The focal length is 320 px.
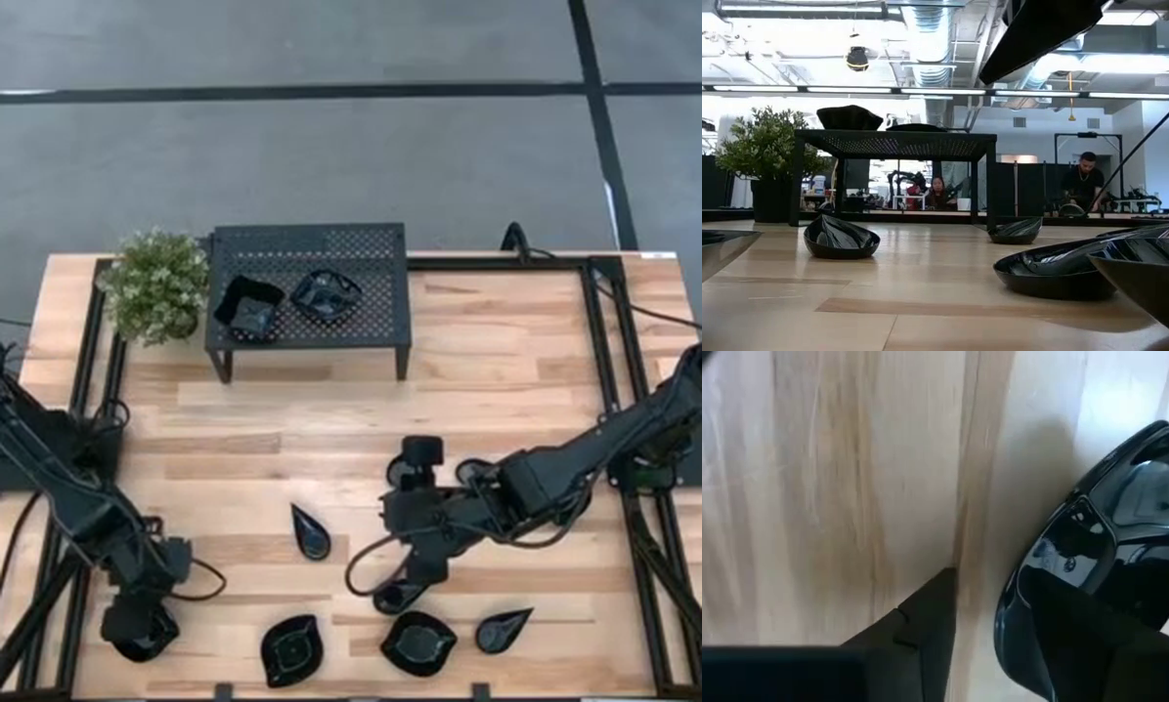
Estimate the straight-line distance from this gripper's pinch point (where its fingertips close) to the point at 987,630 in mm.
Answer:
23

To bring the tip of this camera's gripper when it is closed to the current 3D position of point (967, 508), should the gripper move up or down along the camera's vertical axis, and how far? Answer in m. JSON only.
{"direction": "up", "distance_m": 0.026}

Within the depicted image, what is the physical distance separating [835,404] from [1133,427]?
0.339 feet

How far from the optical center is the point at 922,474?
9.2cm

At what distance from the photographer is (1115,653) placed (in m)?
0.054

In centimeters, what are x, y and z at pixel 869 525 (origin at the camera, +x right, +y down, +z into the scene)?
(-1.8, 0.0, 9.2)

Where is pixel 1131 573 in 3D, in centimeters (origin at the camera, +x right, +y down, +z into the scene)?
(6.8, 1.6, 10.3)

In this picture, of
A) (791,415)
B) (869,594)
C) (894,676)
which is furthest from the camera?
(869,594)

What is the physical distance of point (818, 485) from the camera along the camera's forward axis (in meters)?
0.085

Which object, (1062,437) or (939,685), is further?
(1062,437)

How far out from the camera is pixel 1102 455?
11.1 cm

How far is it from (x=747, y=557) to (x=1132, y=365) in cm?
13.3

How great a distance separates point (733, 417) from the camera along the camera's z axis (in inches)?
2.95

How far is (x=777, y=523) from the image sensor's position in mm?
85

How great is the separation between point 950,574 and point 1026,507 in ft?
0.116

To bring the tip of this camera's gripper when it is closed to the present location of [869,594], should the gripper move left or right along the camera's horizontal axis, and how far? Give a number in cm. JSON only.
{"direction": "left", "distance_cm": 4.1}

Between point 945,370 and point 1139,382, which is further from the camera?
point 1139,382

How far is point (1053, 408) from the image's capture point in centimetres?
9.8

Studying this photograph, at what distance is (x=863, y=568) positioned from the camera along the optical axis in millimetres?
96

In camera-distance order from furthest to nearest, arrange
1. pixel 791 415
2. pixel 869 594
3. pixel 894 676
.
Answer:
pixel 869 594
pixel 791 415
pixel 894 676

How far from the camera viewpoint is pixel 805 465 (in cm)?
8.2

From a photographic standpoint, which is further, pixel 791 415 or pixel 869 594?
pixel 869 594

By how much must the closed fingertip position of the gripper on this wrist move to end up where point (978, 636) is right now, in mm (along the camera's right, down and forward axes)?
(-4, 22, 11)

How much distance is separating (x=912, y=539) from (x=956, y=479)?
23mm

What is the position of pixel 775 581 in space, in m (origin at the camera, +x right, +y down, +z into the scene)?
(-0.043, 0.015, 0.089)

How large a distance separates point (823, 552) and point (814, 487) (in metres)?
0.018

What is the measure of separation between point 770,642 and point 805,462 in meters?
0.053
